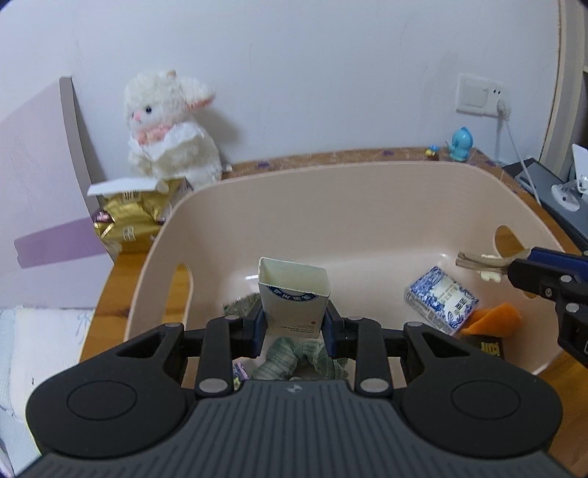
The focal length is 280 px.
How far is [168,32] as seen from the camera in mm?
338

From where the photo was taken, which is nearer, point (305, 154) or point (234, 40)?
point (234, 40)

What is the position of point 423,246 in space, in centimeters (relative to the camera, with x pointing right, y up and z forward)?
(14.7, -0.9, 29.1)

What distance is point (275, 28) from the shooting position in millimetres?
366

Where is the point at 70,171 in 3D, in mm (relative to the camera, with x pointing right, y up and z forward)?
(-437, 131, 390)

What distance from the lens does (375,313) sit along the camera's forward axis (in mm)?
254

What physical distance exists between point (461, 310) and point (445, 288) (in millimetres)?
29

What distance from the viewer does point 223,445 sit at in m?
0.040

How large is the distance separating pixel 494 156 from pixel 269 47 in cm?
61.2

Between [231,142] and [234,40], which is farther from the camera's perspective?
[231,142]

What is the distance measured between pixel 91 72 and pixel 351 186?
0.529m

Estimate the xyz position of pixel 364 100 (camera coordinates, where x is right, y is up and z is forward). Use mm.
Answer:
(134, 266, 470)

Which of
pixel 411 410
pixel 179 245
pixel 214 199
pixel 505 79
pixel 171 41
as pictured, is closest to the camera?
pixel 411 410

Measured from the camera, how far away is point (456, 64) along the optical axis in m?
0.415

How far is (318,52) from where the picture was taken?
0.404 metres

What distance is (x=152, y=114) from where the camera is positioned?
341 mm

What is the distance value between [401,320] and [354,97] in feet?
1.349

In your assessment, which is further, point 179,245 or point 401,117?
point 401,117

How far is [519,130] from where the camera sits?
515 millimetres

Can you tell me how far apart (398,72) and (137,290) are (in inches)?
21.31

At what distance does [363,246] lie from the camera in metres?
0.287

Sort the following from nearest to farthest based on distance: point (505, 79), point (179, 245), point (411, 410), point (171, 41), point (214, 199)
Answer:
point (411, 410) < point (179, 245) < point (214, 199) < point (171, 41) < point (505, 79)

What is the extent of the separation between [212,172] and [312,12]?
0.334 m
